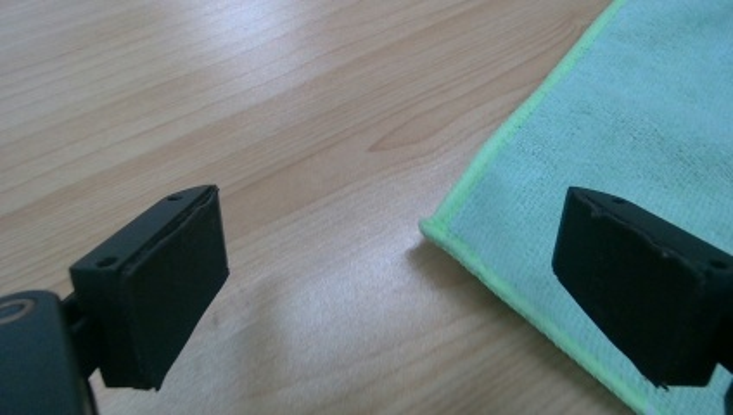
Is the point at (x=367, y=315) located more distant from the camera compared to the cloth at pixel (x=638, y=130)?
no
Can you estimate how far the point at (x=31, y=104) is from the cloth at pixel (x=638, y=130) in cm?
26.2
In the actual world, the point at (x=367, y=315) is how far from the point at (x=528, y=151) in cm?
9.5
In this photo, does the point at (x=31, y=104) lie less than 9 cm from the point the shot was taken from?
no
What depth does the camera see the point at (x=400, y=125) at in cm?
16.2
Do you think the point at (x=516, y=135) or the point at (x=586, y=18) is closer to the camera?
point at (x=516, y=135)
